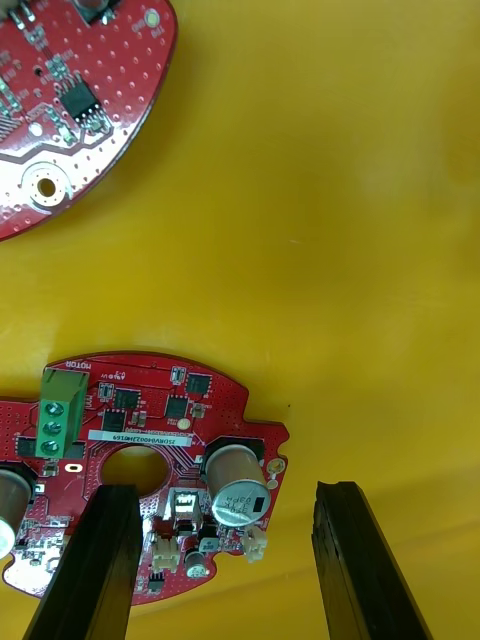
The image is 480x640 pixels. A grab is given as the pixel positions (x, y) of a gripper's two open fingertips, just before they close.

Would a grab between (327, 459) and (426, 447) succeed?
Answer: No

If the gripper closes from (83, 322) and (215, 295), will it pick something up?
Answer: No

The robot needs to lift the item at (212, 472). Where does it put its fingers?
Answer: [[169, 492], [295, 453]]

